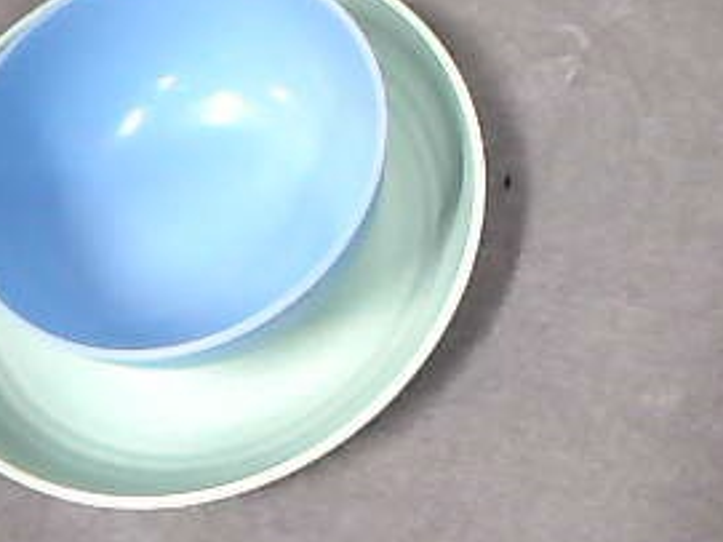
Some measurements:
Operator: Is pixel column 270, row 260 less than 0.26 m out from the lens? True or false?
Robot: False.
Operator: Is pixel column 700, row 9 nearer than 0.7 m to the camera or not? True or false?
Robot: True.
Operator: How far away from the viewer does pixel column 118, row 244 sit? (Unit: meters) Answer in a sentence.
Robot: Along the camera's viewing axis, pixel column 118, row 244 is 0.40 m out.
Operator: Please compute the straight-line distance between pixel column 270, row 260 and pixel column 721, row 137. (Unit: meters) Answer in a sentence.
Robot: The segment joining pixel column 270, row 260 and pixel column 721, row 137 has a length of 0.15 m.
Operator: What distance separates pixel column 470, row 297 from the camera? (Unit: meters) Answer in a sentence.
Robot: From the viewpoint of this photo, pixel column 470, row 297 is 0.38 m away.
